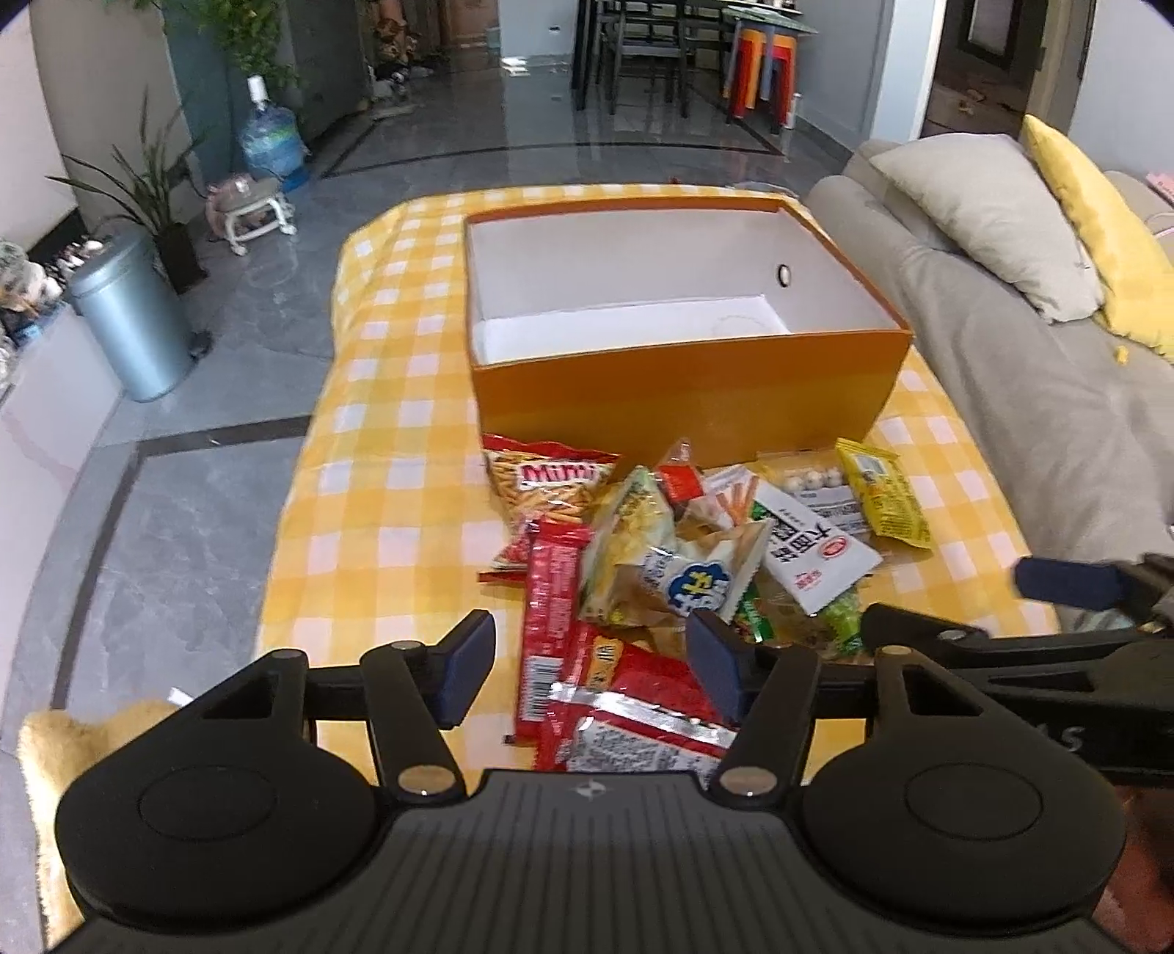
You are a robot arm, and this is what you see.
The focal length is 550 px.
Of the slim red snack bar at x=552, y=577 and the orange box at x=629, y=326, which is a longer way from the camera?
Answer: The orange box
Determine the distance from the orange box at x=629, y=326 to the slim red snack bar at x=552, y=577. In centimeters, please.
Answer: 29.0 cm
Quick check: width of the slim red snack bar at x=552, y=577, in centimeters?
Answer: 2.4 cm
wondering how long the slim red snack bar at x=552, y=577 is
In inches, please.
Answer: 4.7 in
